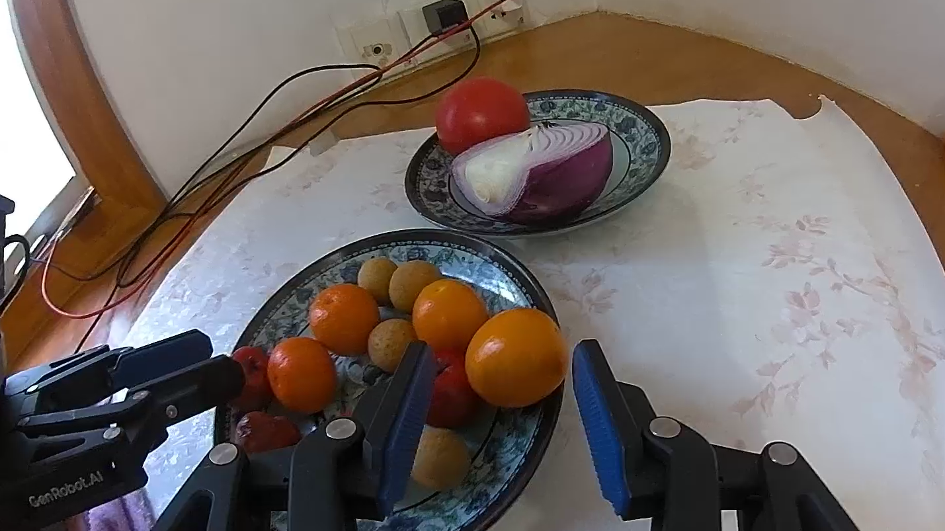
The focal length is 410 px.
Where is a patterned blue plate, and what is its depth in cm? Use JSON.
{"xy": [430, 526], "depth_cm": 11.6}
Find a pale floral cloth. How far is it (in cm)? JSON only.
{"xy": [771, 293], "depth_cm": 15.8}
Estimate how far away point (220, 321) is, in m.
0.232
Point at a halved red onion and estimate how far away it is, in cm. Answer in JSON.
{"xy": [543, 173], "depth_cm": 17.4}
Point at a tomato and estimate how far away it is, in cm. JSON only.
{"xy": [481, 108], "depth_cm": 25.3}
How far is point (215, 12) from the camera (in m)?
0.353
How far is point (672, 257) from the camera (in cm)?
19.0
